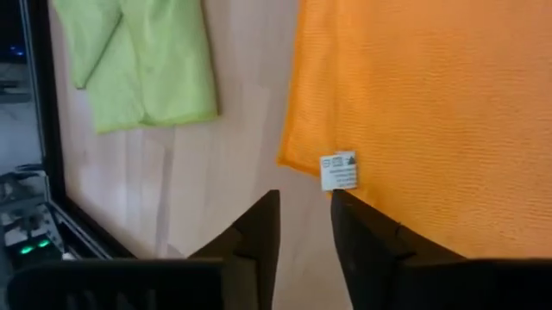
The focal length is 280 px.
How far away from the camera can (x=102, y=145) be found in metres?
0.332

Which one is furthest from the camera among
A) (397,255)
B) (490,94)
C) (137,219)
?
(137,219)

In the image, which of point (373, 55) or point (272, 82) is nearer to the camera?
point (373, 55)

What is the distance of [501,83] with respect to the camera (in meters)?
0.121

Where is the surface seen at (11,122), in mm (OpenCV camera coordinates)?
(-2880, -382, 2982)

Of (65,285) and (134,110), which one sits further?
(134,110)

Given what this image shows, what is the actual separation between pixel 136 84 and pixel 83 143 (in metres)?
0.163

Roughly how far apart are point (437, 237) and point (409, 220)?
0.62 inches

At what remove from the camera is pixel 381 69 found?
14.5 centimetres

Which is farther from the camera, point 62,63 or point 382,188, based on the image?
point 62,63

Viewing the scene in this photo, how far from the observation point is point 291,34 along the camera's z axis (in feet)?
0.559

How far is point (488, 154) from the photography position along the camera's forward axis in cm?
12.8

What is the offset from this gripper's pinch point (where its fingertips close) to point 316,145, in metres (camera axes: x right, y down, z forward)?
(0.014, -0.027, 0.065)

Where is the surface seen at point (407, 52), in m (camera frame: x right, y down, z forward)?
(0.064, -0.053, 0.138)

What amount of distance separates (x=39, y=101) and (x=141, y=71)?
0.225m

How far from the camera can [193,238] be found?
26.8 centimetres

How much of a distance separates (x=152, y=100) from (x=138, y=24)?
0.208ft

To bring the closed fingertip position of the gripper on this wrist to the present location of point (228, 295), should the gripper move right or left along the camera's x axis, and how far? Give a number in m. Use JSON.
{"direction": "left", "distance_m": 0.017}

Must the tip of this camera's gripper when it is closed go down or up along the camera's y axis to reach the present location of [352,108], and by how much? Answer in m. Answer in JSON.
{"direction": "up", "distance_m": 0.047}

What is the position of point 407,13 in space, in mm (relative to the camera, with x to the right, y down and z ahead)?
(63, -71, 135)

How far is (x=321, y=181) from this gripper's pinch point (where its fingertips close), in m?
0.073

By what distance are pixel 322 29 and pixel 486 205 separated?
0.125 metres

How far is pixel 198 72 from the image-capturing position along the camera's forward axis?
207mm

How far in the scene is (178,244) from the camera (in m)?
0.284

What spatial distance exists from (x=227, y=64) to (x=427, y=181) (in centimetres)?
15.2

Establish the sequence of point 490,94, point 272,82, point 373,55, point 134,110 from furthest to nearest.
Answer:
point 134,110
point 272,82
point 373,55
point 490,94

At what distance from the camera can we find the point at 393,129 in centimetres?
14.7
